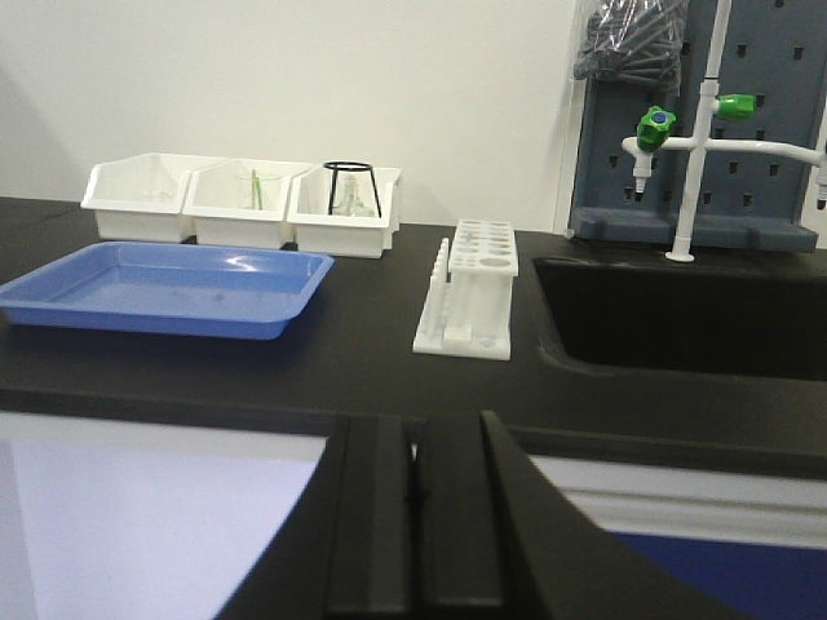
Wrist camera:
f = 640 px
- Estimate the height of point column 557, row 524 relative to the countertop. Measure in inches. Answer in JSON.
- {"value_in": 8.6}
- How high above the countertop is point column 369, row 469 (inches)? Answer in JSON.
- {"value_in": 8.5}
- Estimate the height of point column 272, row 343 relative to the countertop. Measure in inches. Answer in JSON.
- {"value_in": 0.0}
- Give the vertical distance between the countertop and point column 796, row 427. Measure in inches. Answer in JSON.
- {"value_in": 0.0}
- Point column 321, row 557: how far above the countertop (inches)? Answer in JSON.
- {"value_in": 8.6}
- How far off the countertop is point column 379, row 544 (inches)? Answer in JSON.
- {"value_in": 8.6}
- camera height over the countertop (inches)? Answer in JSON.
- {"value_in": 10.9}
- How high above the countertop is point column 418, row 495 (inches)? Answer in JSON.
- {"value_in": 8.5}
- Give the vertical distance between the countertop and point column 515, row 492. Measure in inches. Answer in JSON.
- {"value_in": 8.6}
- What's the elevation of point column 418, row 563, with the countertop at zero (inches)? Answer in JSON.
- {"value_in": 8.5}
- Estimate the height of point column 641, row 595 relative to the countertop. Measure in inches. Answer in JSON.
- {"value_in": 8.8}
